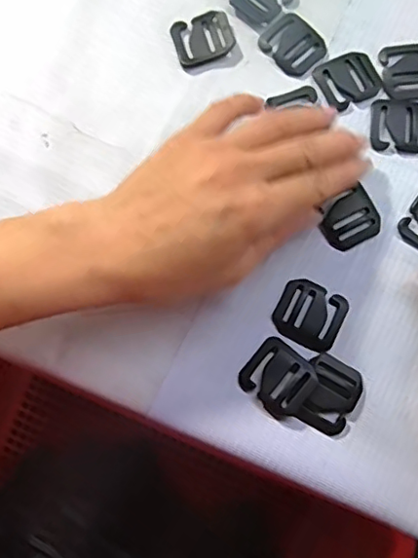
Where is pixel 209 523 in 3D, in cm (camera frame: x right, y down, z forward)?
(0.0, 18.2, 42.2)

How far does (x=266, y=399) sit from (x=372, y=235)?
10.6 centimetres

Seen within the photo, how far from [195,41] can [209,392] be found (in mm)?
203

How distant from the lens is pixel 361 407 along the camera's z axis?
0.288 m

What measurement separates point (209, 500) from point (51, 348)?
0.665 ft

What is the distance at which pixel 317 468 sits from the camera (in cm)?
28.2

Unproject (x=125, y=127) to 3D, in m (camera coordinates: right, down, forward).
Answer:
(-0.049, -0.089, 0.321)

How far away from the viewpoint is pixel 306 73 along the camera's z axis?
0.319m

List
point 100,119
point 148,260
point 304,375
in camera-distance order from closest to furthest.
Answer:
point 148,260 < point 304,375 < point 100,119

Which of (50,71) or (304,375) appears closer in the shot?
(304,375)

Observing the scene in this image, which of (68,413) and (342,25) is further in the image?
(68,413)

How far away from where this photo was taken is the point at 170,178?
25.1 cm

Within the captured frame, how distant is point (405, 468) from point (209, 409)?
10.2cm

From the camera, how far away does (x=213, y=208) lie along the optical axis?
9.56 inches

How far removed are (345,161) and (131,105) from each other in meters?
0.131

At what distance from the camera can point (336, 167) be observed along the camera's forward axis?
0.898 feet

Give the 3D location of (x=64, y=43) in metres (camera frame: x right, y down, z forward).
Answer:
(-0.087, -0.143, 0.329)

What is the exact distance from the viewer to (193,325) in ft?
0.970

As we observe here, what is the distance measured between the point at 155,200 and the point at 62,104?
117 mm

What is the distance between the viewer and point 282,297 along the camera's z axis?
0.297 meters

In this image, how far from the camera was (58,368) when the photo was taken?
11.45 inches

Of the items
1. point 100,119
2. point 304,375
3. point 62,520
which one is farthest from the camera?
point 62,520
